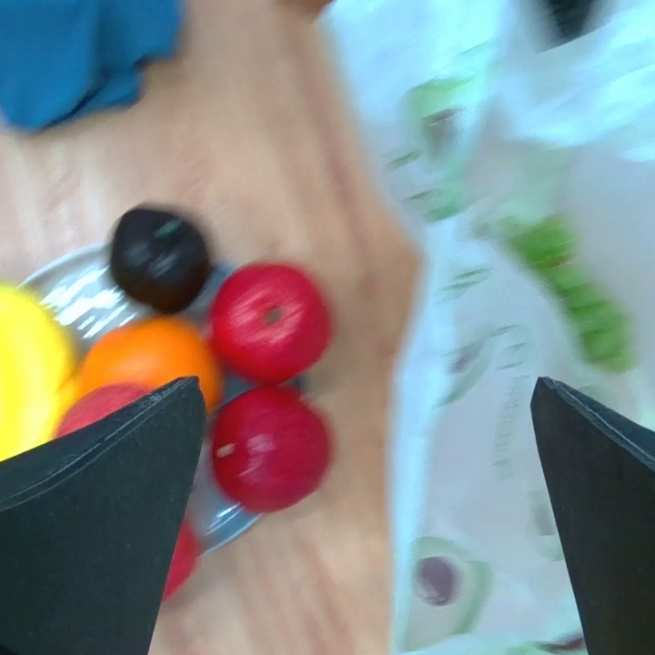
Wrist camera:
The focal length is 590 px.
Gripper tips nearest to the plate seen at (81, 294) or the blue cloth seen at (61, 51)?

plate

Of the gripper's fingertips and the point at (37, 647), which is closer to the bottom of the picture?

the point at (37, 647)

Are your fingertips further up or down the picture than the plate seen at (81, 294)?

down

